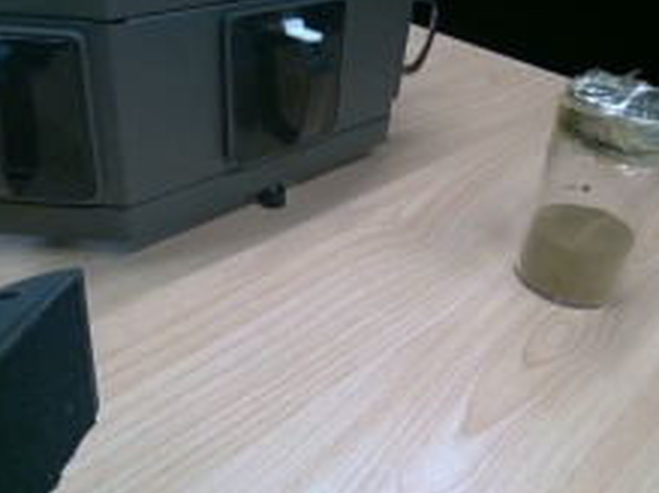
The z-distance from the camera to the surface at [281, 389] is 32.3 cm.
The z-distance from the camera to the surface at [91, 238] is 39.9 cm.
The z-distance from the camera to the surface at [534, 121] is 66.2 cm.
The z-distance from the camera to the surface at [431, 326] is 37.7 cm.
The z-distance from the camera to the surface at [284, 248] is 42.8 cm.
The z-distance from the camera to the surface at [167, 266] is 39.9 cm.
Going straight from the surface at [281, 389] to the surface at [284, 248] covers 12.6 cm.
